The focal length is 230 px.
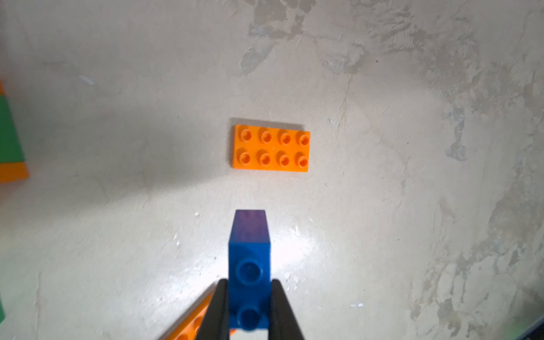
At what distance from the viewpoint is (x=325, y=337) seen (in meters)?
0.217

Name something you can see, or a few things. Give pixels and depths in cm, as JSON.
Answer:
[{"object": "dark blue lego brick", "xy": [249, 264], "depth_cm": 8.8}, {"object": "flat orange brick", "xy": [271, 148], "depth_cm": 17.8}]

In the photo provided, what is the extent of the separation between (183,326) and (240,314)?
0.111 metres

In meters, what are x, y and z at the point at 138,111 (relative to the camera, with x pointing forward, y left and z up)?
(0.148, 0.092, 0.038)

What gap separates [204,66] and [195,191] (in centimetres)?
8.7

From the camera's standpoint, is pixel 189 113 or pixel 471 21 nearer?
pixel 189 113

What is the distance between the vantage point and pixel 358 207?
0.727 ft

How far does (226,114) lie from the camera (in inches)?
6.70

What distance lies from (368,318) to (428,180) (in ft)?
0.474

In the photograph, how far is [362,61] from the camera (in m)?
0.213

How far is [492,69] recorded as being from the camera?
0.919ft

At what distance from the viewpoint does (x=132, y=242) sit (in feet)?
0.500

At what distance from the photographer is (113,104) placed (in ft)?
0.467

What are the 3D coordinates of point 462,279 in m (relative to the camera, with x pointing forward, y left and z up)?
(0.283, -0.215, -0.116)

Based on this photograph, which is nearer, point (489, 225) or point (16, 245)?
point (16, 245)

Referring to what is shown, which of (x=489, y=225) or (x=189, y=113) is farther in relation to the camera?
(x=489, y=225)

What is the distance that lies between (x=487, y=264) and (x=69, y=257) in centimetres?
42.1

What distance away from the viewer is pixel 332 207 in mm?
211
